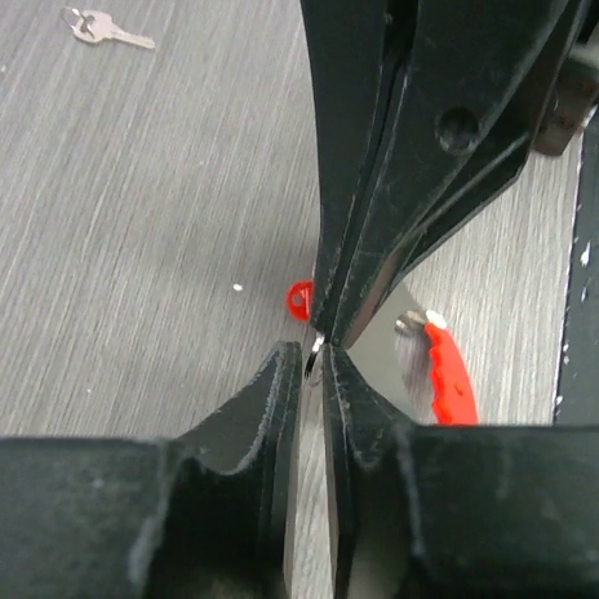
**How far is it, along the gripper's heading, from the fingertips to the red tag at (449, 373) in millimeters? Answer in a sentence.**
The approach-axis offset between the TCP and the red tag at (449, 373) is 59 mm.

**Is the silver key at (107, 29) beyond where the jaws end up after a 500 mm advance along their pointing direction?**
No

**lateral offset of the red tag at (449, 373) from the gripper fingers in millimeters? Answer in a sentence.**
The off-center distance of the red tag at (449, 373) from the gripper centerline is 73 mm right.

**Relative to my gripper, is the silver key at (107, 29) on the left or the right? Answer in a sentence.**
With the gripper as reference, the silver key at (107, 29) sits to the left.

